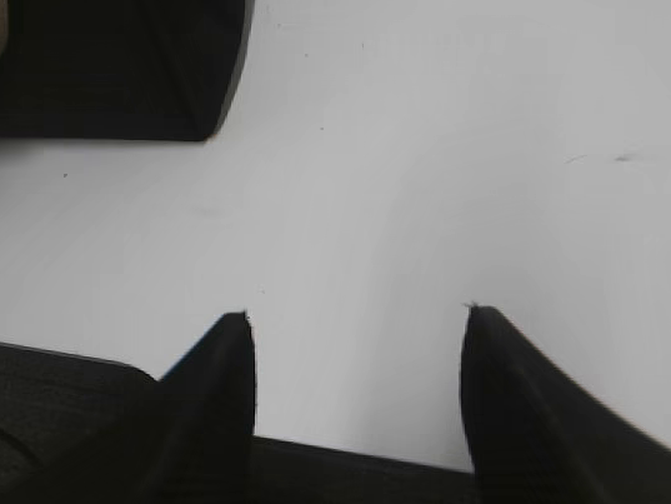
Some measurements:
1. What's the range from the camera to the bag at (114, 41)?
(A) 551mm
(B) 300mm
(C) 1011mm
(B)
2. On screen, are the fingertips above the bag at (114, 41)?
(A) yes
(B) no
(B)
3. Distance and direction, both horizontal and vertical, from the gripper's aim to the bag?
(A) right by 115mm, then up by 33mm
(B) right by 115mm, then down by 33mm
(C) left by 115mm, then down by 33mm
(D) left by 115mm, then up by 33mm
(D)
